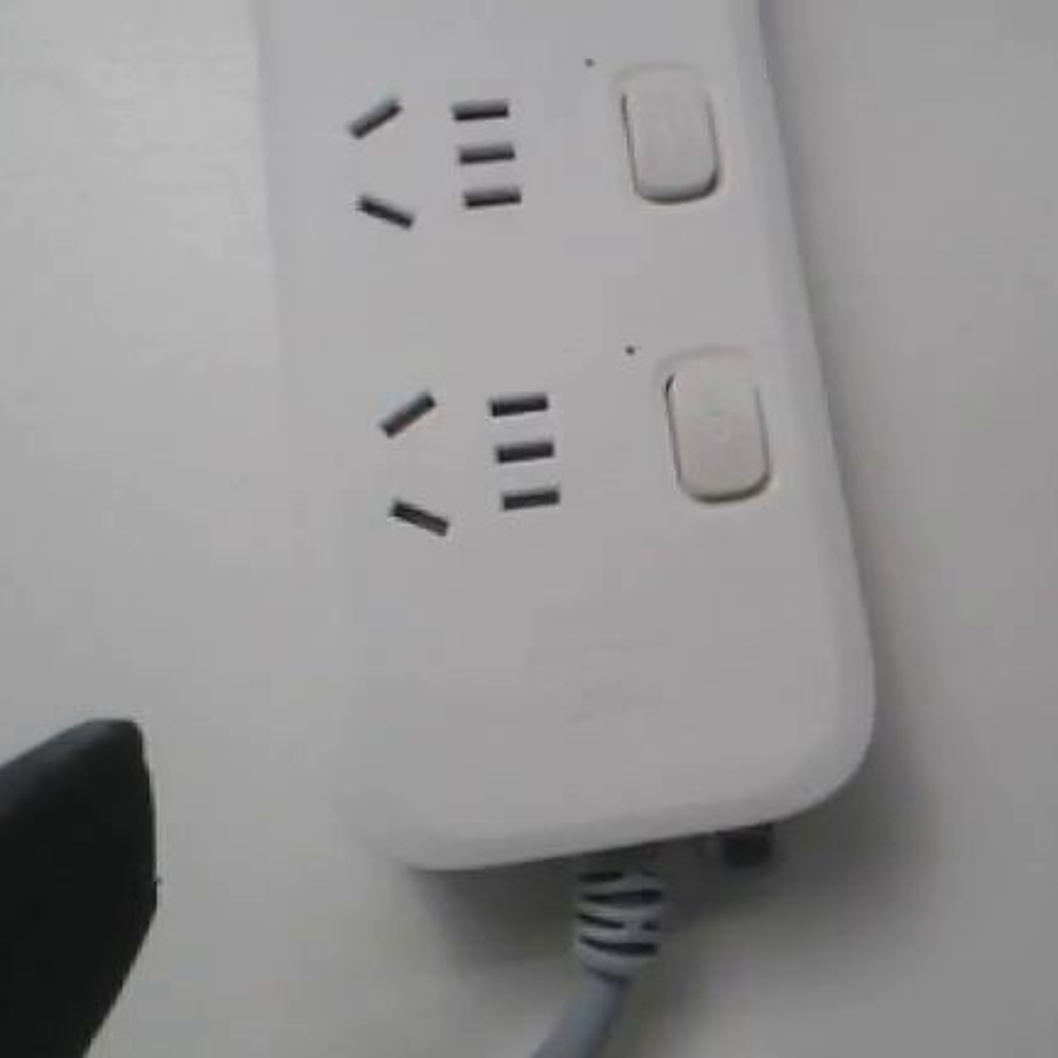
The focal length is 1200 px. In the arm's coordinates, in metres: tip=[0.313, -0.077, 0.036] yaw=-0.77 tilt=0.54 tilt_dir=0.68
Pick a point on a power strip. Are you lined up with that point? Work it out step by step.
Power strip: pixel (569, 466)
Where the gripper would land: (633, 835)
Error right in the image ~ -0.008 m
Error up in the image ~ 0.047 m
Image right, in the arm's axes = (cos(yaw), sin(yaw)) = (cos(-0.77), sin(-0.77)) = (0.718, -0.696)
Image up, in the arm's axes = (-sin(yaw), cos(yaw)) = (0.696, 0.718)
Move = error right * image right + error up * image up = -0.008 * (0.718, -0.696) + 0.047 * (0.696, 0.718) = (0.027, 0.039) m
Target = tip + move = (0.313, -0.077) + (0.027, 0.039) = (0.340, -0.038) m
Distance to move = sqrt(0.027**2 + 0.039**2) = 0.047 m
Lined up (within 0.02 m)? 0.047 >= 0.02, so no
